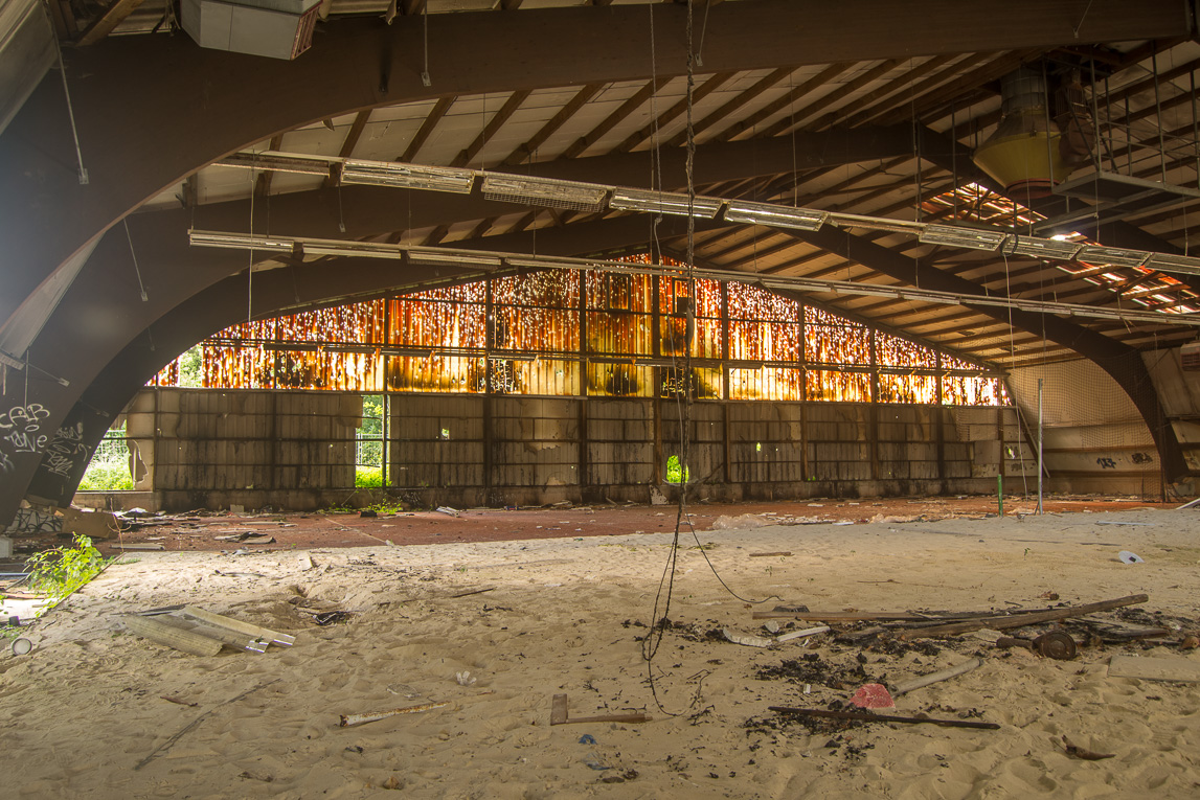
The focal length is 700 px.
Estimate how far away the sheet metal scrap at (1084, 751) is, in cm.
340.2
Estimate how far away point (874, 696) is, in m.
4.102
